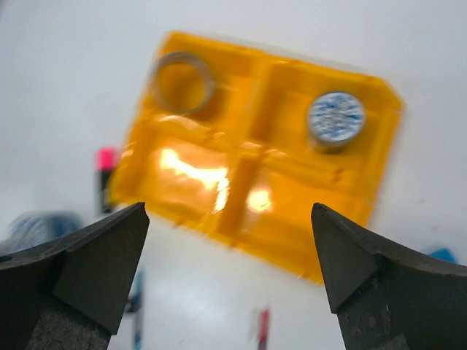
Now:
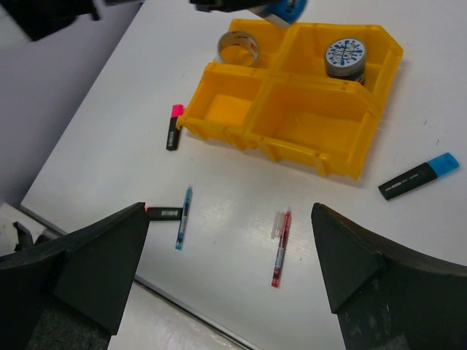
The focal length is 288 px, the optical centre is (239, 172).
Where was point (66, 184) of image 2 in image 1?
out of view
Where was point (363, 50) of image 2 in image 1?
[362, 116]
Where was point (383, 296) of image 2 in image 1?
on the gripper
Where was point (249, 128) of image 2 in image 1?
[213, 227]
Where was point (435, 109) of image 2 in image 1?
[435, 184]
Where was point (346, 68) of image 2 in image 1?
[340, 141]
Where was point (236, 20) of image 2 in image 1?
[178, 35]
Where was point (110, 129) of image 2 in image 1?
[12, 174]
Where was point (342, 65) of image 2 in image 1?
[335, 137]
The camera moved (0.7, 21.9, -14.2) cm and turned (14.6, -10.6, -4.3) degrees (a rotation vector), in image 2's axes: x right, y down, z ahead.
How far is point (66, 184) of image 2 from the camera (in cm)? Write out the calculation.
Same point in image 1: out of view, so can't triangulate
Estimated depth ≈ 68.0 cm
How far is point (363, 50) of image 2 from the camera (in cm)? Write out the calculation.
Same point in image 1: (362, 116)
Lens distortion: small
Corrected for the turn = (362, 116) rotated by (-14.6, 10.6, 4.3) degrees = (431, 201)
Shift in y = 201 − 50 = 151 px
Pixels from centre = 201 − 172 = 29 px
Depth = (focal length × move down − pixels from centre × move ahead) / shift = (288 × 21.9 − 29 × (-14.2)) / 151 = (6307.2 − (-411.8)) / 151 = 6719 / 151 = 44.5 cm
